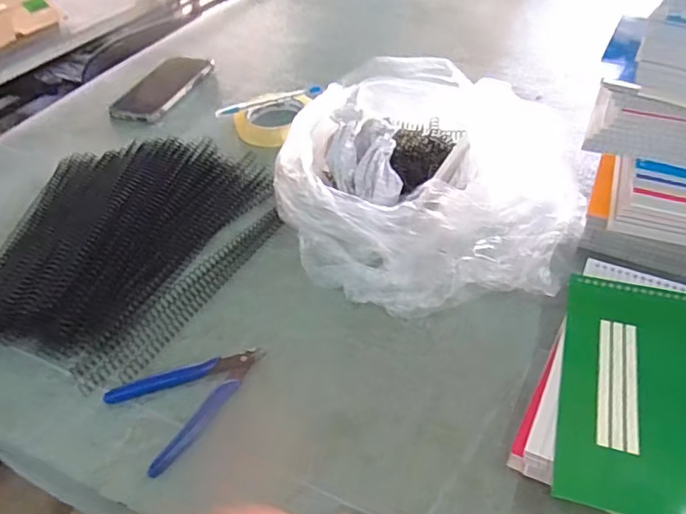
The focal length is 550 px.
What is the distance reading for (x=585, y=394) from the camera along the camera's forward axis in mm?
382

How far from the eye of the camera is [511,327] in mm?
484

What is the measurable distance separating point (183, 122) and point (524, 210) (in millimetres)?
492

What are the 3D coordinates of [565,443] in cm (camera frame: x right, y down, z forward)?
(14.9, 12.5, 35.8)

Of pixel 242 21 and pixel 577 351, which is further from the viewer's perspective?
pixel 242 21

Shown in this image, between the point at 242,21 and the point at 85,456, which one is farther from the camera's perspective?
the point at 242,21

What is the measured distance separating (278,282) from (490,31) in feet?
2.250

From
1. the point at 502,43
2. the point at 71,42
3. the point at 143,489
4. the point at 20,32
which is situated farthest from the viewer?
the point at 71,42

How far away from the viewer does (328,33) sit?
39.77 inches

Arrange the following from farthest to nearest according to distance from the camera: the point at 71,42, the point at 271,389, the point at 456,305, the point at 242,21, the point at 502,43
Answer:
the point at 71,42, the point at 242,21, the point at 502,43, the point at 456,305, the point at 271,389

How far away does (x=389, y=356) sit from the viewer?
0.469 m

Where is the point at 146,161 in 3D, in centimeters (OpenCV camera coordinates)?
(-22.6, -11.1, 65.8)

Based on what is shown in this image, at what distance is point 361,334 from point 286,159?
0.623 ft

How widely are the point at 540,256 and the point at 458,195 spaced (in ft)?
0.314

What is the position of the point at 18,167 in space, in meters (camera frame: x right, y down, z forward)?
(-0.406, -0.113, 0.729)

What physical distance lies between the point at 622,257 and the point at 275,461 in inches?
14.84

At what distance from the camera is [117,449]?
0.429m

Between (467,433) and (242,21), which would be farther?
(242,21)

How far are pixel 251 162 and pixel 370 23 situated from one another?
0.497 meters

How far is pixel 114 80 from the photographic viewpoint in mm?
906

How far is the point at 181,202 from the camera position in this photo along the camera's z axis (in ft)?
2.038

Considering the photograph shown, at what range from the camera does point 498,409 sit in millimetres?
424

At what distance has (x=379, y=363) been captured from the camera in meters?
0.465
